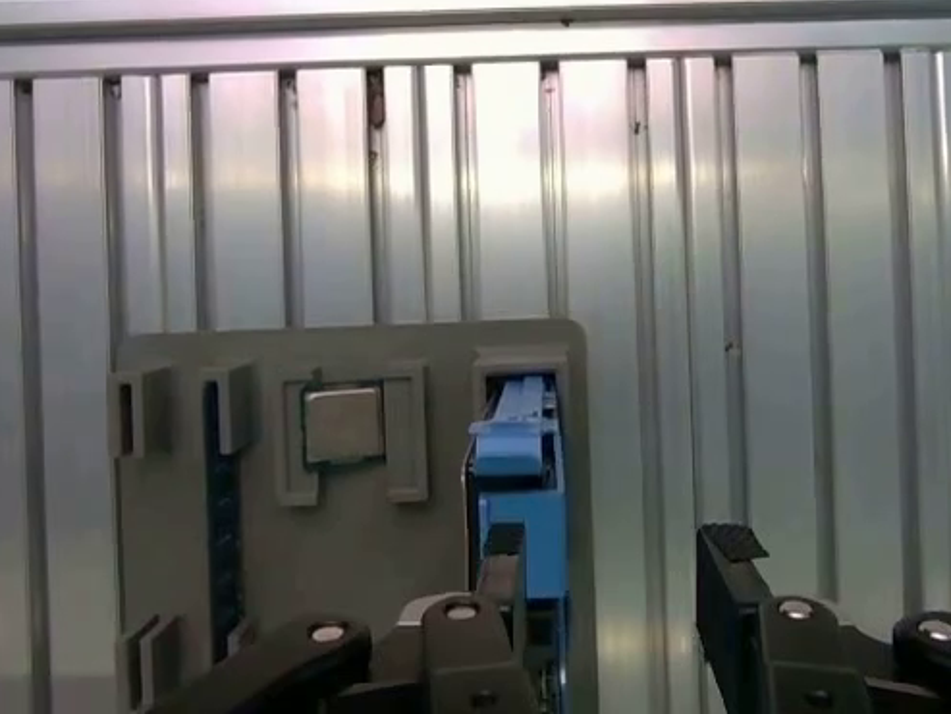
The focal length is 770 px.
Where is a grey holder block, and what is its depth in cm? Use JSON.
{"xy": [137, 423], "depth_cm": 31.2}
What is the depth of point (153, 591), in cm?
33.5
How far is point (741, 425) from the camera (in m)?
0.353
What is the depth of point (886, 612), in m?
0.349
